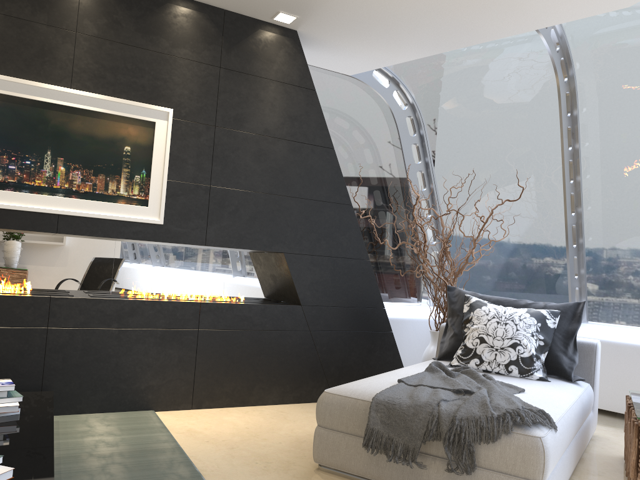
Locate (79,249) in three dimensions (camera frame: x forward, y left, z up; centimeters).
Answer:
(392, 170, -7)

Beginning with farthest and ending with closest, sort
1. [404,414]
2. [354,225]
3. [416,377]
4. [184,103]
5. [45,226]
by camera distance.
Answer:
1. [354,225]
2. [184,103]
3. [45,226]
4. [416,377]
5. [404,414]

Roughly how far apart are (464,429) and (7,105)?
318 cm

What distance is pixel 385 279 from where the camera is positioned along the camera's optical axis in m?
5.83

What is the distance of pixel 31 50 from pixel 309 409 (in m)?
3.08

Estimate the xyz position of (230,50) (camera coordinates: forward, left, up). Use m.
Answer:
(4.07, 0.65, 1.39)

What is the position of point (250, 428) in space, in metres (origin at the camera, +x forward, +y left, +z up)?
(3.57, 0.45, -1.22)

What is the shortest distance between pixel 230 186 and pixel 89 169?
0.96 metres

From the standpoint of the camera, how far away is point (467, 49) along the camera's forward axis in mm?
5151

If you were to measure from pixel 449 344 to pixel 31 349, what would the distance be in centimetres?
281

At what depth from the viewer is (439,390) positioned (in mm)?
2813

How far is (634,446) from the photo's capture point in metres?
2.83

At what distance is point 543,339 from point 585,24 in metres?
2.61

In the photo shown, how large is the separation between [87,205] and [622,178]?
4.33 m

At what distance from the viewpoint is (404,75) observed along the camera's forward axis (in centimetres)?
578

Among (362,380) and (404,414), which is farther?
(362,380)

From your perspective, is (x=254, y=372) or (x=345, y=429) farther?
(x=254, y=372)

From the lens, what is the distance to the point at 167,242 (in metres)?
3.84

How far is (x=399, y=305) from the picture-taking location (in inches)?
230

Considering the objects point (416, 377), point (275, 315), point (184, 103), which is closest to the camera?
point (416, 377)

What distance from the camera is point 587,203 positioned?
5052 mm

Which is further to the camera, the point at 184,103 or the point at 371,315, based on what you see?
the point at 371,315

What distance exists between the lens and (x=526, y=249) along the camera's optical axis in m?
5.53
